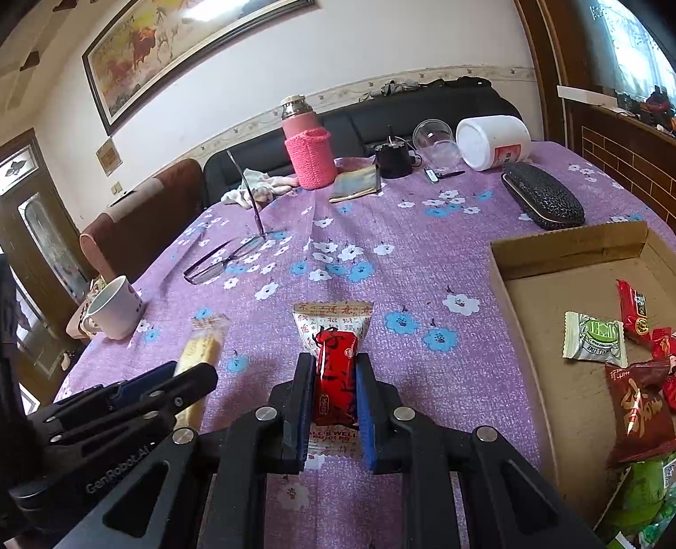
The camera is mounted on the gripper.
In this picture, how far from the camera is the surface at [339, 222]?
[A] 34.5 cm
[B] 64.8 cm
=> A
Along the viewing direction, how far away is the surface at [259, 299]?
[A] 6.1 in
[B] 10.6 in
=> B
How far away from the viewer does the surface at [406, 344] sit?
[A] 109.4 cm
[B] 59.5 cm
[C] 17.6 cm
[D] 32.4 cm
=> C
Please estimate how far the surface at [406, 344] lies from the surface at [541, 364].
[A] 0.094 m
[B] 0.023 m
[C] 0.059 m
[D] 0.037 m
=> A
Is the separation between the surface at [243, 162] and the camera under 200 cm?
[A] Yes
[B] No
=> A
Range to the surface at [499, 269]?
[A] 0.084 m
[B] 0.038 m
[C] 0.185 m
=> C
